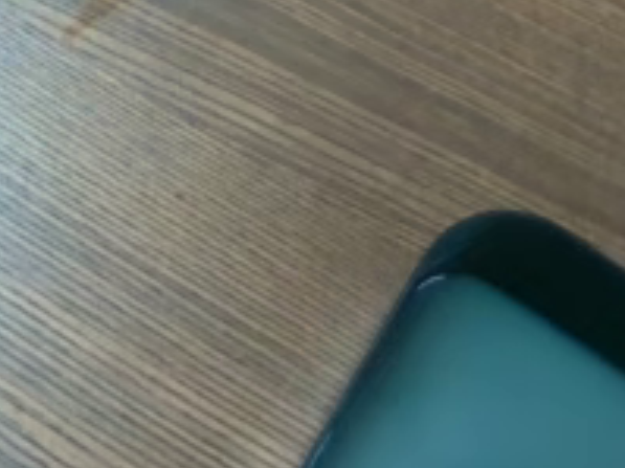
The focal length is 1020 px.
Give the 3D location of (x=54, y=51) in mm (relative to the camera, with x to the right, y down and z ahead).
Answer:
(-72, -51, 277)

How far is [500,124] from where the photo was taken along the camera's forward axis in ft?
0.988

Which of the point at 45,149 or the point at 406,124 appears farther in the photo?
the point at 406,124

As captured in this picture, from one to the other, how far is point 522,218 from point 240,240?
7.5 centimetres

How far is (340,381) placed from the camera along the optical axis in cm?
27.5

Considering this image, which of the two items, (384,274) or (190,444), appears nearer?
(190,444)

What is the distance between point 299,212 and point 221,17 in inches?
2.40

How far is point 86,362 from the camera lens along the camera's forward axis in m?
0.262

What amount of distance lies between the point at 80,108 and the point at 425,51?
10.2 centimetres

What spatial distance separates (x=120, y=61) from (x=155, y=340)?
7.8 centimetres

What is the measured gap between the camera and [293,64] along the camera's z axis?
29.2 cm

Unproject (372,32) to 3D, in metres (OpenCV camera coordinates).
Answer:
(0.017, -0.059, 0.299)

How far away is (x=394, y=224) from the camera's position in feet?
0.945

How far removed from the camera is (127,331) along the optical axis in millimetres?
266

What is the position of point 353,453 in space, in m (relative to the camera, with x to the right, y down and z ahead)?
(0.009, 0.055, 0.268)

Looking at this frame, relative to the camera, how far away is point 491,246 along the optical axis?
26.3cm

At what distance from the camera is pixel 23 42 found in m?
0.276

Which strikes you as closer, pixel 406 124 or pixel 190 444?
pixel 190 444

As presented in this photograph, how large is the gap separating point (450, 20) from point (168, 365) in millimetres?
131

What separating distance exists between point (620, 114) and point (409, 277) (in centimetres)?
8.5

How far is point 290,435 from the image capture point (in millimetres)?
269
